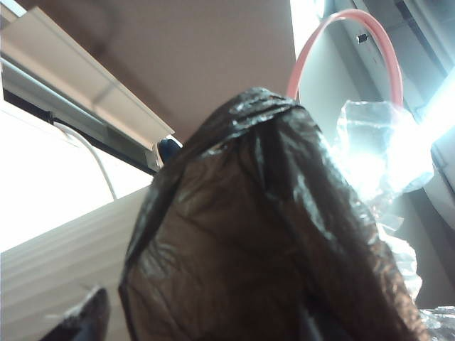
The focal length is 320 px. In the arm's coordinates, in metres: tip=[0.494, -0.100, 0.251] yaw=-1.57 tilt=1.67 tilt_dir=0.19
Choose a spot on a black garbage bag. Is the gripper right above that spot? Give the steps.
Black garbage bag: pixel (254, 244)
Spot straight below the gripper: (202, 300)
Error right in the picture ≈ -0.003 m
Error up in the picture ≈ 0.012 m
Picture right, in the arm's axes = (cos(yaw), sin(yaw)) = (cos(-1.57), sin(-1.57)) = (0.001, -1.000)
Picture up, in the arm's axes = (-sin(yaw), cos(yaw)) = (1.000, 0.001)
Move = error right × picture right + error up × picture up = -0.003 × (0.001, -1.000) + 0.012 × (1.000, 0.001) = (0.012, 0.003) m
Goal = tip + move = (0.494, -0.100) + (0.012, 0.003) = (0.506, -0.097) m
Distance to move = √(0.012² + 0.003²) = 0.012 m
Lined up (within 0.02 m)? 0.012 < 0.02, so yes
